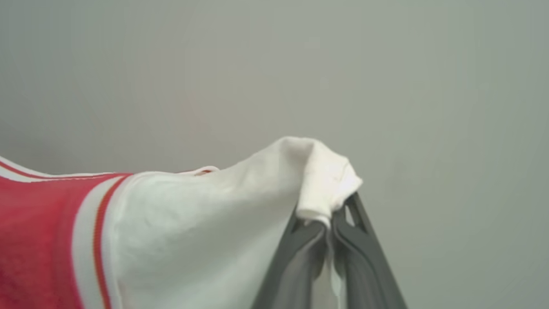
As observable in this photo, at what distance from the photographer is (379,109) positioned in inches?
11.23

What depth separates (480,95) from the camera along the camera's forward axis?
27.0cm

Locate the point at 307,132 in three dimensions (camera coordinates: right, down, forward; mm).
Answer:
(31, -21, 296)

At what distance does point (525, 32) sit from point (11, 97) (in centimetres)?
50.9

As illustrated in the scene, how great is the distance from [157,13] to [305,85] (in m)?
0.15

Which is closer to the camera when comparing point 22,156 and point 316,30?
point 316,30

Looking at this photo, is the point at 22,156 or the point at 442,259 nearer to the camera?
the point at 442,259

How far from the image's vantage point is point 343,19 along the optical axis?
28.1 centimetres

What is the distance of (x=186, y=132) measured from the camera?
319mm

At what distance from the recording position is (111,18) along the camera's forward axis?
0.31 m

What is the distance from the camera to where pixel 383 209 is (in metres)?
0.30

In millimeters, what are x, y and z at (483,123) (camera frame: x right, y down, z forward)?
(194, -29, 270)

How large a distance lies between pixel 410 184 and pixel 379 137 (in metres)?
0.05

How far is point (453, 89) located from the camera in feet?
0.90

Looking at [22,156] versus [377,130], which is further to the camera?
[22,156]

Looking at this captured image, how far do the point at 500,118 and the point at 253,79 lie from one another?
235 millimetres

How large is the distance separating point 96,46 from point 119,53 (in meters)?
0.02

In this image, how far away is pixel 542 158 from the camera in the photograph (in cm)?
26.0

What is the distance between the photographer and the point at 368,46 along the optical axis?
28.1 cm

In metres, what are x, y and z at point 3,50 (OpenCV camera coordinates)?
(-0.267, -0.103, 0.339)

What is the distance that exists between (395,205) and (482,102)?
5.02 inches
